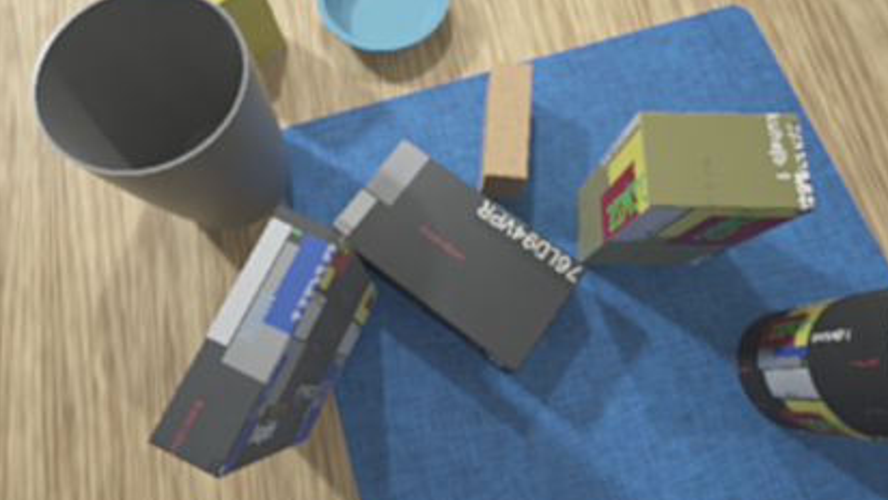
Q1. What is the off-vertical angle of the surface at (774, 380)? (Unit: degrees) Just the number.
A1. 0

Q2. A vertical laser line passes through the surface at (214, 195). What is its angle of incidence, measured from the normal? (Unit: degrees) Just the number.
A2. 86

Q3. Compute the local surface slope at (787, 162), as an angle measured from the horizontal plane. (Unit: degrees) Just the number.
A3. 0

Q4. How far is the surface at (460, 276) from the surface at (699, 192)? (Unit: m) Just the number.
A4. 0.122

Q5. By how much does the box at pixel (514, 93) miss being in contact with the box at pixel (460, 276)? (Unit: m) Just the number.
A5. 0.010

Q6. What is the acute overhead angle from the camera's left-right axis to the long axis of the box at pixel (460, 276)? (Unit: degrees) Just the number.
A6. 37

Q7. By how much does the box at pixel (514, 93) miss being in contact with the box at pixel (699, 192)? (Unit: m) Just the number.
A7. 0.036

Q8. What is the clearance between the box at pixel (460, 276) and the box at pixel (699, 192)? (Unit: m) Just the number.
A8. 0.012

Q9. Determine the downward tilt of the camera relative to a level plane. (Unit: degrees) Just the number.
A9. 76

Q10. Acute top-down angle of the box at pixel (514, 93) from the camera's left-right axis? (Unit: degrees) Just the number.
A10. 85

